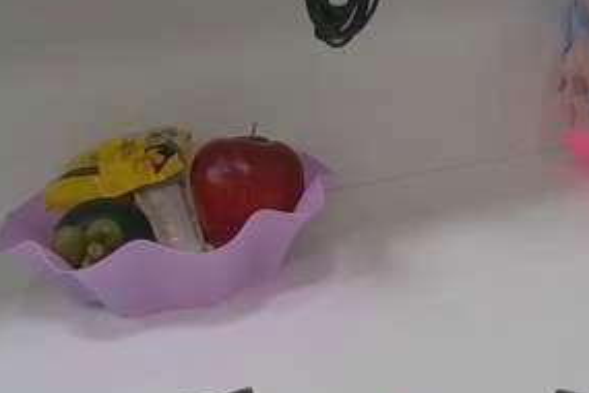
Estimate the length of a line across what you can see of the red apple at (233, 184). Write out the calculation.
Real span ≈ 7.5 cm
Opposite edges: (195, 204), (296, 153)
Span in the image = sqrt((296 - 195)^2 + (204 - 153)^2) = 113 px
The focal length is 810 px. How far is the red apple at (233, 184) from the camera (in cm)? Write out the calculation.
Distance from the camera = focal length * real span / span in the image = 810 * 7.5 / 113 = 53.8 cm
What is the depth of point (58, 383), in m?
0.43
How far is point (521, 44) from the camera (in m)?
0.69
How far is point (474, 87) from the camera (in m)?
0.69
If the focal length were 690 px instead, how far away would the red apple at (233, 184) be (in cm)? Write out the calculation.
Distance from the camera = focal length * real span / span in the image = 690 * 7.5 / 113 = 45.8 cm
